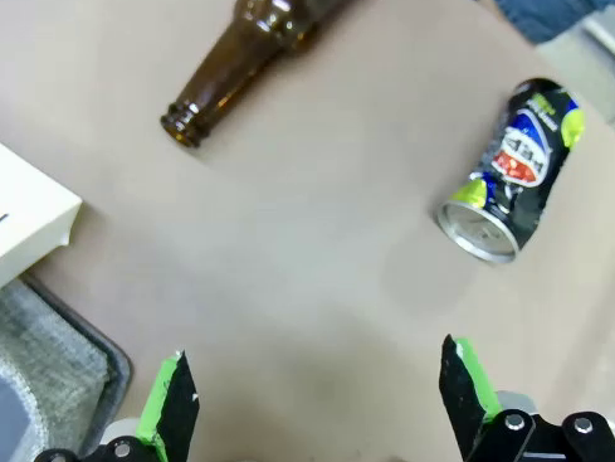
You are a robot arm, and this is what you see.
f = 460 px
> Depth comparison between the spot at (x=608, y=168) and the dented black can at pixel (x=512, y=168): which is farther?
The spot at (x=608, y=168)
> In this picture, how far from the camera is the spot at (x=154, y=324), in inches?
7.5 inches
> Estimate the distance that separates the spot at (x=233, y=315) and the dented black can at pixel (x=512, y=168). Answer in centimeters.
14.7 centimeters
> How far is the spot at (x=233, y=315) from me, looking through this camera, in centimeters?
19.7 centimeters
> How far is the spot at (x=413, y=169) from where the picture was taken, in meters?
0.218 meters
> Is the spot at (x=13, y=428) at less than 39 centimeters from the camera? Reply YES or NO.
YES
